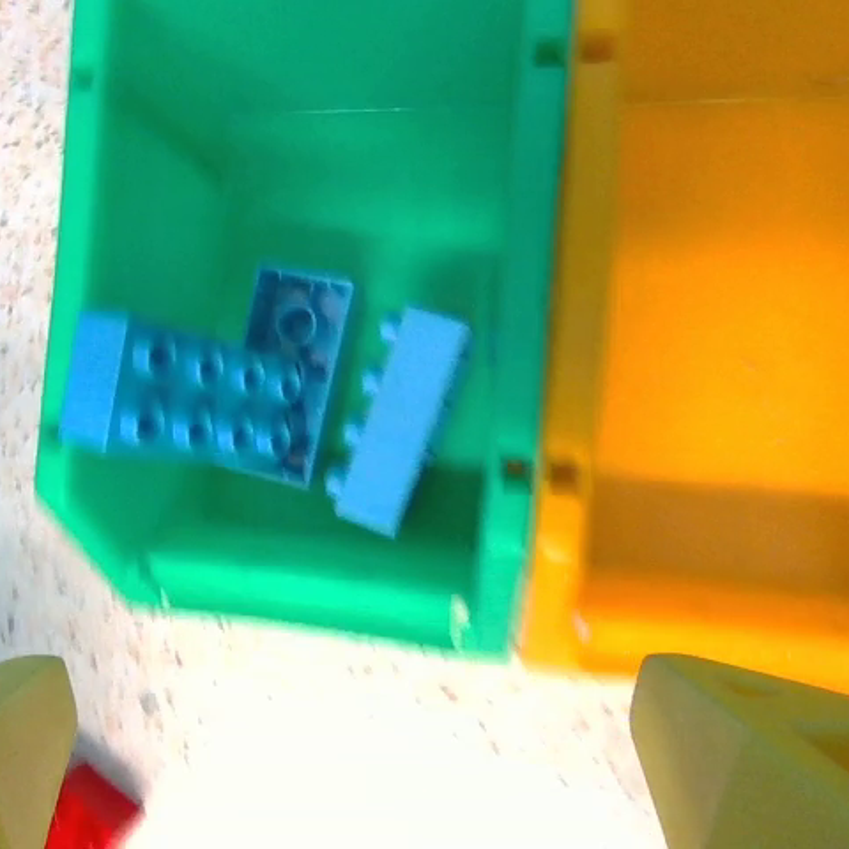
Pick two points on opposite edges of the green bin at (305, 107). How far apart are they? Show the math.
Actual size: about 11.9 cm
Edge pixels: (53, 292), (547, 331)
Size in the image = sqrt((547 - 53)^2 + (331 - 292)^2) = 496 px
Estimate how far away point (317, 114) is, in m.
0.24
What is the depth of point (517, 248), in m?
0.15
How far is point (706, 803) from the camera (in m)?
0.08
